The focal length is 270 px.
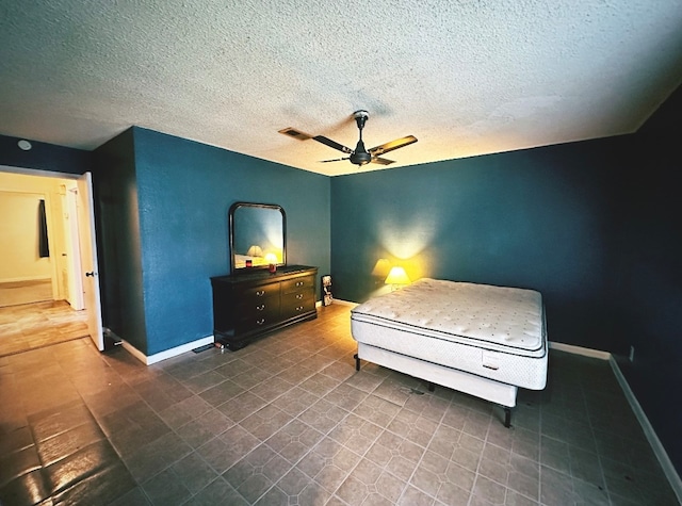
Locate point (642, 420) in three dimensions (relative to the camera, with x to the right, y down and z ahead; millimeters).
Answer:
(2330, 1295, 2078)

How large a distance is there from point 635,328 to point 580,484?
5.67 feet

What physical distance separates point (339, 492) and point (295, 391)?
1073 millimetres

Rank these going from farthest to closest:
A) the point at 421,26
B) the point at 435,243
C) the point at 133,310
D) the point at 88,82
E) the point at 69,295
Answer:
the point at 69,295 > the point at 435,243 > the point at 133,310 > the point at 88,82 > the point at 421,26

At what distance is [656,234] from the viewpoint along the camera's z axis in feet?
7.39

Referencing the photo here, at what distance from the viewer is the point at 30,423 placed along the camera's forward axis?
209 cm

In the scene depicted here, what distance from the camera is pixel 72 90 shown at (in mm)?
2057

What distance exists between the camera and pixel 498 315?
8.04 ft

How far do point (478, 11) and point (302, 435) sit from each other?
2770mm

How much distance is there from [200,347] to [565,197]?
4.93 meters

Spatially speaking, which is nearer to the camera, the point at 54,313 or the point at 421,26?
the point at 421,26

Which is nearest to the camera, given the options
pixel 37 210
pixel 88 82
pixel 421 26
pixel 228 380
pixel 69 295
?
pixel 421 26

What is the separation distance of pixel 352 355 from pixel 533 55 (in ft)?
10.2

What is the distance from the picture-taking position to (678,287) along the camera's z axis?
1.81 metres

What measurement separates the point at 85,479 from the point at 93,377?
152cm

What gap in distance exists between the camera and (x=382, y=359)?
269 centimetres

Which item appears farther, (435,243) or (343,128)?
(435,243)

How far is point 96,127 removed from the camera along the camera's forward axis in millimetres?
2801

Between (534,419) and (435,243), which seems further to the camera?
(435,243)

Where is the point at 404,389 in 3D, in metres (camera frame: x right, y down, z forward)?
(0.61, 1.31, 2.58)

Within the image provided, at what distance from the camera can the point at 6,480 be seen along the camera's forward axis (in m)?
1.61

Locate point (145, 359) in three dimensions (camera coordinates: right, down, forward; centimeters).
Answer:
(-221, 120, 303)

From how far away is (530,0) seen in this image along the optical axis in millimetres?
1229
